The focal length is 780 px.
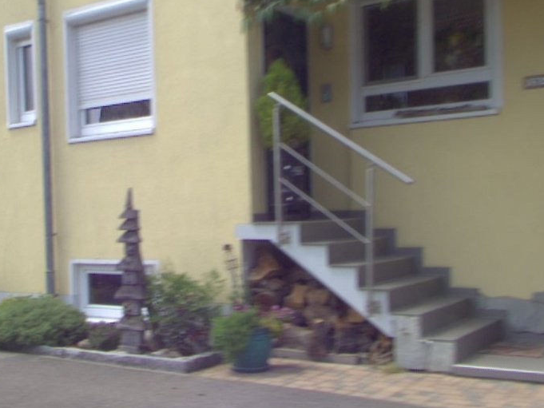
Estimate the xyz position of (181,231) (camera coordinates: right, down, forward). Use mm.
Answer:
(-915, 259, 7867)

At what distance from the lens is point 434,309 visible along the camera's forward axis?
23.8 ft

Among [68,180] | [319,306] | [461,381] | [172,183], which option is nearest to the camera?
[461,381]

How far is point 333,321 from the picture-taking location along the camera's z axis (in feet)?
23.8

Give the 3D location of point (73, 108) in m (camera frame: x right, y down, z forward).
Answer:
(-2.25, -1.05, 8.69)

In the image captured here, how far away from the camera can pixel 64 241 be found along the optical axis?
8712 mm

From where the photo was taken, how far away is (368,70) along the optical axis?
28.2 ft

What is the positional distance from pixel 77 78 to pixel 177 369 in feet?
12.1

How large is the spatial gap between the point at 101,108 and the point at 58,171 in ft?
2.87

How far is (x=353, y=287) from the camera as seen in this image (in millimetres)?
6964

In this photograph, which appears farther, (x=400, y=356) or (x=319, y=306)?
(x=319, y=306)

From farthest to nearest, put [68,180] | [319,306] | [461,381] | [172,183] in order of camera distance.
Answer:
[68,180]
[172,183]
[319,306]
[461,381]

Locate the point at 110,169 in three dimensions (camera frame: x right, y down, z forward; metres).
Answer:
(-1.75, -0.36, 8.36)

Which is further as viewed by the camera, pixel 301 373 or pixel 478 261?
pixel 478 261

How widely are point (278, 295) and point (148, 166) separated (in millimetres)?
1903

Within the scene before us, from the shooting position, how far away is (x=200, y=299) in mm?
7502

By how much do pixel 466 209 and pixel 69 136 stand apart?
425cm

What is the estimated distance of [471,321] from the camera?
7.81 m

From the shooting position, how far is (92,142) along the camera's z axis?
332 inches

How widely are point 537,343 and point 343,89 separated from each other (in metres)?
3.08

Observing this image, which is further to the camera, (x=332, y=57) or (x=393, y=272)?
(x=332, y=57)

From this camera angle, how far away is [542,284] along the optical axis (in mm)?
7589

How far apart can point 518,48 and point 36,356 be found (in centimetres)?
537
